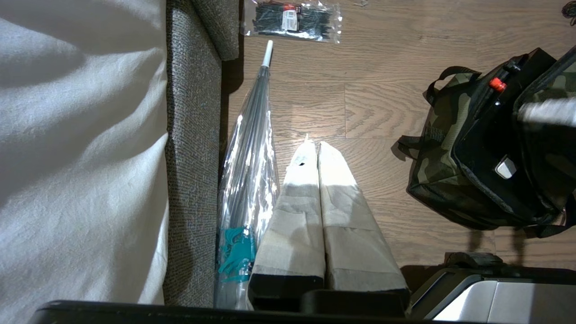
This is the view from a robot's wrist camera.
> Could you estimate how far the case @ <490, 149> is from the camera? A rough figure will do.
0.49 metres
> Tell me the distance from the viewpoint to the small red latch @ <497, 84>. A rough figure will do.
0.53 metres
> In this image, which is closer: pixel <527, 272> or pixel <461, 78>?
Pixel <527, 272>
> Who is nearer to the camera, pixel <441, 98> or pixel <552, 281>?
Pixel <552, 281>
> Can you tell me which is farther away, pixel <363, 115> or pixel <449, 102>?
Pixel <363, 115>
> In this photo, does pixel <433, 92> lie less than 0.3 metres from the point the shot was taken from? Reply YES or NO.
NO
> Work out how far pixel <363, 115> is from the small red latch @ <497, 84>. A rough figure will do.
0.25 metres
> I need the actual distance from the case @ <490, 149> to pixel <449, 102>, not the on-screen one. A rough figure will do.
0.14 metres
